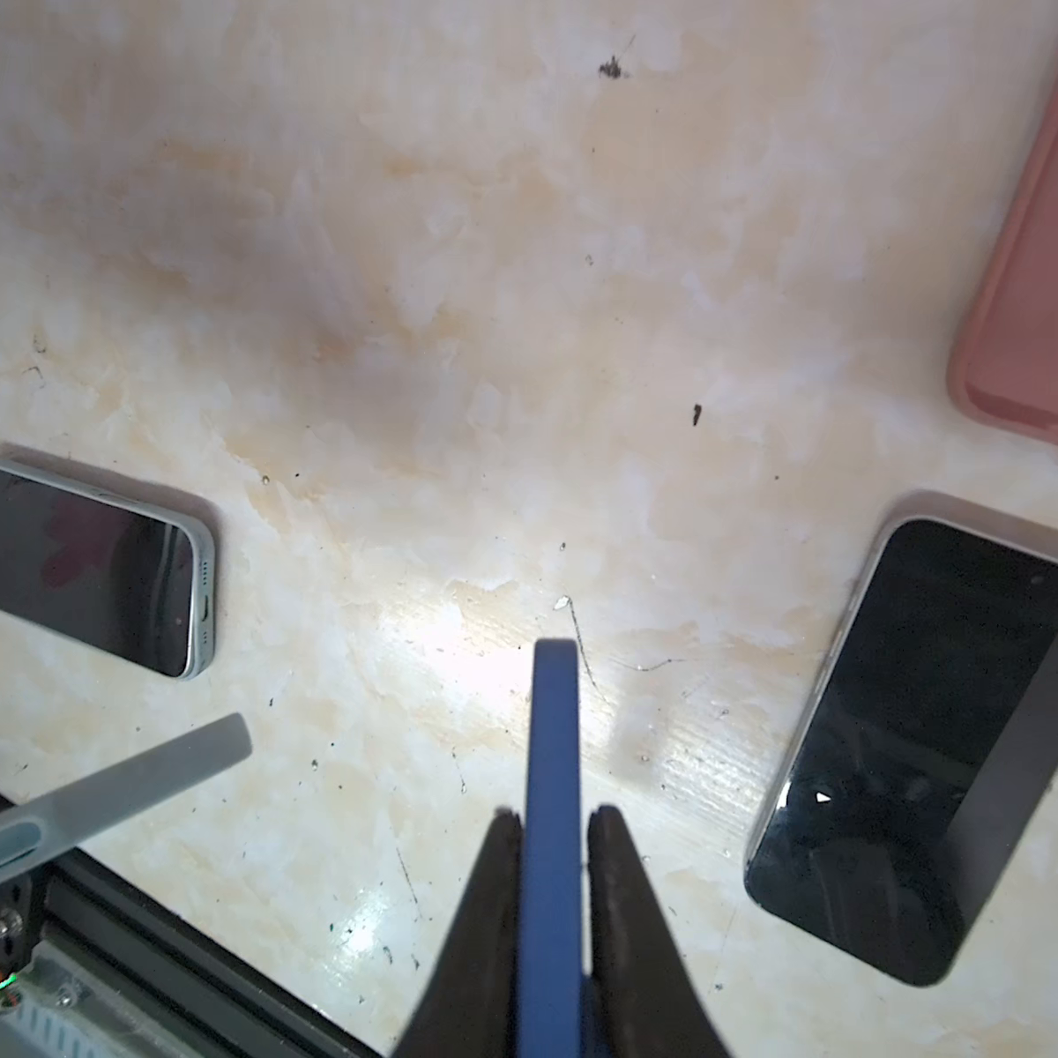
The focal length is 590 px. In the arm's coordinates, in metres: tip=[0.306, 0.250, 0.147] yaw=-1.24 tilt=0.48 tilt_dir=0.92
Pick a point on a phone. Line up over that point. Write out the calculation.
Phone: pixel (95, 563)
Where the gripper would land: (660, 628)
Error right in the image ≈ -0.266 m
Error up in the image ≈ 0.011 m
Image right, in the arm's axes = (cos(yaw), sin(yaw)) = (cos(-1.24), sin(-1.24)) = (0.325, -0.946)
Image up, in the arm's axes = (-sin(yaw), cos(yaw)) = (0.946, 0.325)
Move = error right * image right + error up * image up = -0.266 * (0.325, -0.946) + 0.011 * (0.946, 0.325) = (-0.076, 0.255) m
New position = tip + move = (0.306, 0.250) + (-0.076, 0.255) = (0.230, 0.505) m
Distance to move = sqrt((-0.076)^2 + 0.255^2) = 0.266 m
Lined up before moving (within 0.02 m)? 0.266 >= 0.02, so no
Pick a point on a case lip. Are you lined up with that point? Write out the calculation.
Case lip: pixel (201, 611)
Where the gripper would land: (660, 628)
Error right in the image ≈ -0.210 m
Error up in the image ≈ -0.007 m (measured parallel to the ground, though from here the point appears above the landing spot)
Image right, in the arm's axes = (cos(yaw), sin(yaw)) = (cos(-1.24), sin(-1.24)) = (0.325, -0.946)
Image up, in the arm's axes = (-sin(yaw), cos(yaw)) = (0.946, 0.325)
Move = error right * image right + error up * image up = -0.210 * (0.325, -0.946) + (-0.007) * (0.946, 0.325) = (-0.075, 0.196) m
New position = tip + move = (0.306, 0.250) + (-0.075, 0.196) = (0.231, 0.446) m
Distance to move = sqrt((-0.075)^2 + 0.196^2) = 0.210 m
Lined up (within 0.02 m)? 0.210 >= 0.02, so no
